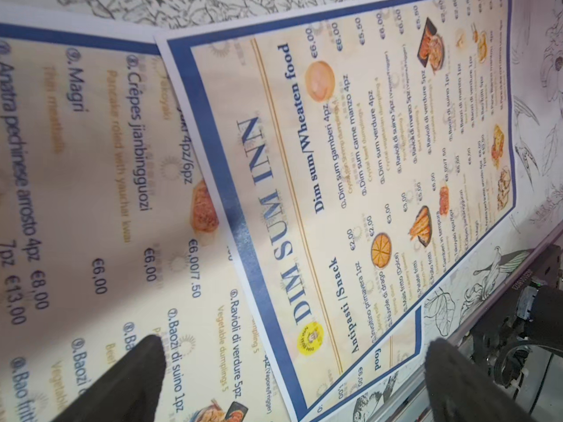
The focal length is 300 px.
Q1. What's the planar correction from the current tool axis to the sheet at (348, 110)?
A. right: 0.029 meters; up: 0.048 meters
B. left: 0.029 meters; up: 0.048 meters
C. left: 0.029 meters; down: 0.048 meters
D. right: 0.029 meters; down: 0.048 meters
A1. A

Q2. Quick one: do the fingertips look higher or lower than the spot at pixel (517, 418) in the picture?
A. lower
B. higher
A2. B

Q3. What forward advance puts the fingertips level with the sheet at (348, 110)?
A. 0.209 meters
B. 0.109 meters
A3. B

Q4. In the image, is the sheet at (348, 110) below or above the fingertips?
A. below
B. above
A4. B

